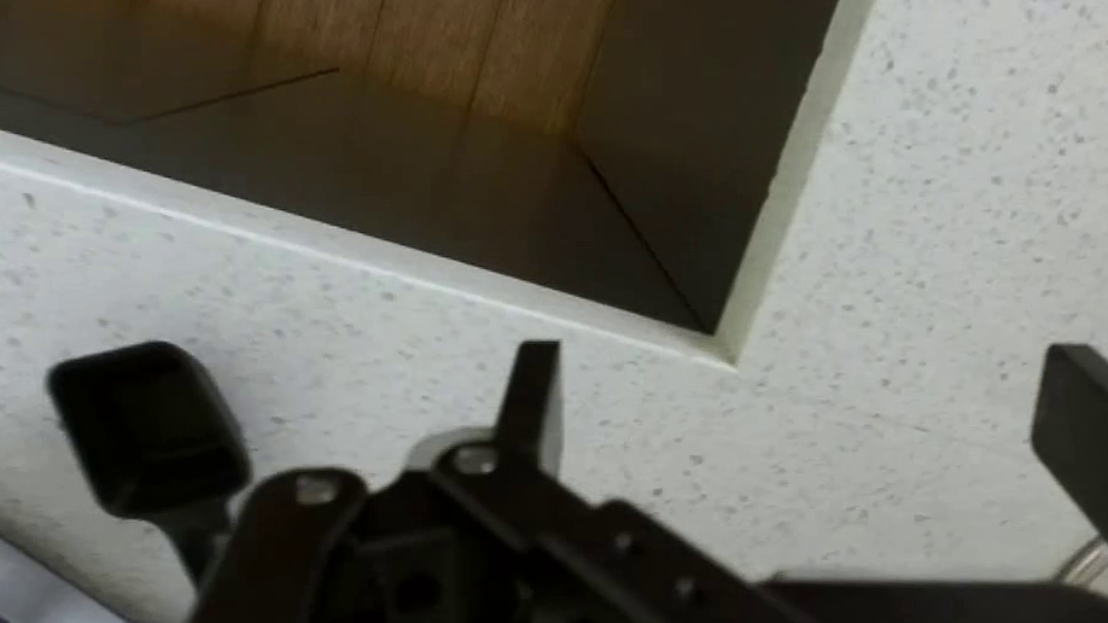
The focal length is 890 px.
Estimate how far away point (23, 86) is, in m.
0.442
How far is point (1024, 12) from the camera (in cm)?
28.5
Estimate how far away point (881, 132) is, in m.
0.290
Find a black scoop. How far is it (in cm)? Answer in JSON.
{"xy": [147, 430], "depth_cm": 27.2}
